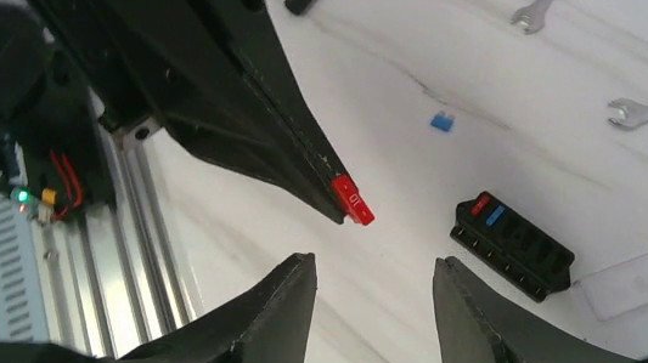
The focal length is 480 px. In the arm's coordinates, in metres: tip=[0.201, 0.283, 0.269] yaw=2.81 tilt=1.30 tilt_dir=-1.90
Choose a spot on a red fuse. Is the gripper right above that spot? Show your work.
Red fuse: at (353, 198)
Spot straight below the gripper: (383, 361)
Offset right in the image ≈ -0.004 m
Offset up in the image ≈ 0.025 m
Image right, in the arm's axes = (cos(yaw), sin(yaw)) = (cos(2.81), sin(2.81)) = (-0.946, 0.326)
Image up, in the arm's axes = (-sin(yaw), cos(yaw)) = (-0.326, -0.946)
Move = offset right × image right + offset up × image up = -0.004 × (-0.946, 0.326) + 0.025 × (-0.326, -0.946) = (-0.004, -0.025) m
Goal = tip + move = (0.201, 0.283) + (-0.004, -0.025) = (0.197, 0.258) m
Length of the move = √((-0.004)² + (-0.025)²) = 0.025 m
Lined up (within 0.02 m)? 0.025 ≥ 0.02, so no
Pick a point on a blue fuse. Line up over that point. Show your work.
Blue fuse: at (441, 122)
Spot straight below the gripper: (383, 361)
Offset right in the image ≈ 0.058 m
Offset up in the image ≈ 0.219 m
Image right, in the arm's axes = (cos(yaw), sin(yaw)) = (cos(2.81), sin(2.81)) = (-0.946, 0.326)
Image up, in the arm's axes = (-sin(yaw), cos(yaw)) = (-0.326, -0.946)
Move = offset right × image right + offset up × image up = 0.058 × (-0.946, 0.326) + 0.219 × (-0.326, -0.946) = (-0.126, -0.188) m
Goal = tip + move = (0.201, 0.283) + (-0.126, -0.188) = (0.075, 0.095) m
Length of the move = √((-0.126)² + (-0.188)²) = 0.226 m
Lined up already (within 0.02 m)? 0.226 ≥ 0.02, so no
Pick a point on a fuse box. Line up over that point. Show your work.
Fuse box: at (512, 244)
Spot straight below the gripper: (383, 361)
Offset right in the image ≈ 0.104 m
Offset up in the image ≈ 0.085 m
Image right, in the arm's axes = (cos(yaw), sin(yaw)) = (cos(2.81), sin(2.81)) = (-0.946, 0.326)
Image up, in the arm's axes = (-sin(yaw), cos(yaw)) = (-0.326, -0.946)
Move = offset right × image right + offset up × image up = 0.104 × (-0.946, 0.326) + 0.085 × (-0.326, -0.946) = (-0.126, -0.047) m
Goal = tip + move = (0.201, 0.283) + (-0.126, -0.047) = (0.075, 0.236) m
Length of the move = √((-0.126)² + (-0.047)²) = 0.134 m
Lined up already (within 0.02 m)? 0.134 ≥ 0.02, so no
